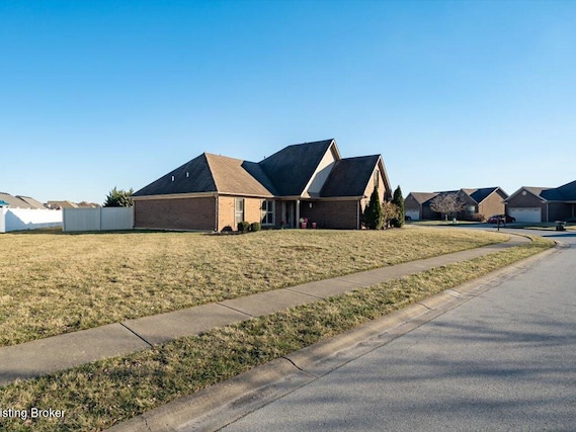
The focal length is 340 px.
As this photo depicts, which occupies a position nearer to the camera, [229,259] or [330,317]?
[330,317]

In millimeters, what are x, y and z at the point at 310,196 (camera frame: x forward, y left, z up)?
(27649, -1771, 1540)

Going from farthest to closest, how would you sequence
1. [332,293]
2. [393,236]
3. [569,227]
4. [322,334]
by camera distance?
[569,227] → [393,236] → [332,293] → [322,334]

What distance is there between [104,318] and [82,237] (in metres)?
17.2

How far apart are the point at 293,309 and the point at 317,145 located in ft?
86.0

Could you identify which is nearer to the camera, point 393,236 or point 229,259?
point 229,259

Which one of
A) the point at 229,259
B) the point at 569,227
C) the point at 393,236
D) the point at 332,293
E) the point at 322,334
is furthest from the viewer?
the point at 569,227

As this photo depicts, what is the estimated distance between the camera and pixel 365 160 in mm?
30119

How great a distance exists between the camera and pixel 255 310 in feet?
19.4

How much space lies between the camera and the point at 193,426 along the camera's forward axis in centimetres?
293

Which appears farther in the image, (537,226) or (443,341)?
(537,226)

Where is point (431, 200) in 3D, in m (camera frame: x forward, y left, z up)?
(63.14, -25.97, 2.74)

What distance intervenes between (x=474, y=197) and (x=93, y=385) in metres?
64.1

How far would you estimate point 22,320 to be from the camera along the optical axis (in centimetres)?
506

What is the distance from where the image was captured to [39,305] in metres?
5.84

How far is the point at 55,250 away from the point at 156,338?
1144cm

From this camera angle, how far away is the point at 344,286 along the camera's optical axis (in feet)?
25.8

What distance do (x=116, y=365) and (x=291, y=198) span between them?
23.8m

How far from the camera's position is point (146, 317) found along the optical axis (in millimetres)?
5391

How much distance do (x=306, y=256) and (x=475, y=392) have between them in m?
8.88

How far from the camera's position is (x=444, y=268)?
34.7 feet

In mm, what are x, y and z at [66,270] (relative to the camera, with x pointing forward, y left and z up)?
(8887, 5883, -1452)

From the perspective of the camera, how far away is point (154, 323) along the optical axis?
513cm
